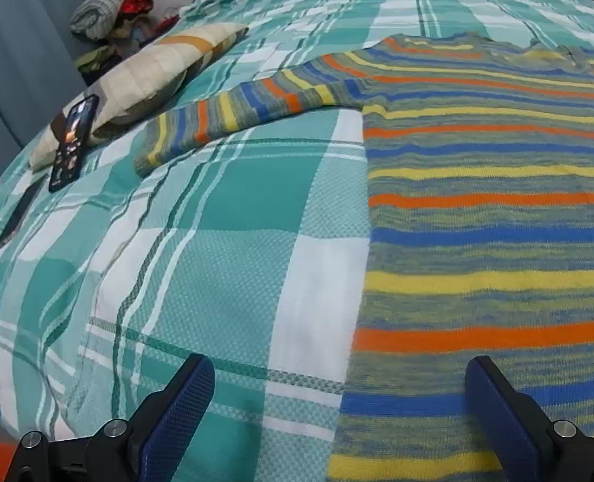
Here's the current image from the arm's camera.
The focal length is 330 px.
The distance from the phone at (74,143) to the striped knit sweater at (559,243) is 575 mm.
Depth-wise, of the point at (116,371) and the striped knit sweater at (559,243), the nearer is the striped knit sweater at (559,243).
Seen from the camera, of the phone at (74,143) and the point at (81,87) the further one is the point at (81,87).
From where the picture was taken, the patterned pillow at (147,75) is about 397 mm away.
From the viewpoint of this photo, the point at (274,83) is 338 mm away.
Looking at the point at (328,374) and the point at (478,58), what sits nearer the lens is the point at (328,374).
